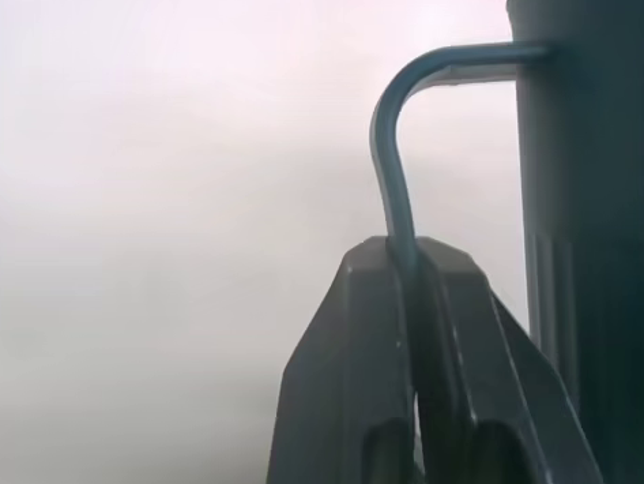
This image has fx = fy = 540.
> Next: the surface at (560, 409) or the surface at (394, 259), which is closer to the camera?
The surface at (560, 409).
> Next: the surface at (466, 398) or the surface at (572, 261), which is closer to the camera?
The surface at (466, 398).
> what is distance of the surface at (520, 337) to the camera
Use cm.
6.8 cm or so.
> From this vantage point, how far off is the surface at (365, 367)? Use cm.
That's 6.1 cm.
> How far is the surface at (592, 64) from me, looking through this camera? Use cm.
Estimated at 7.7 cm.
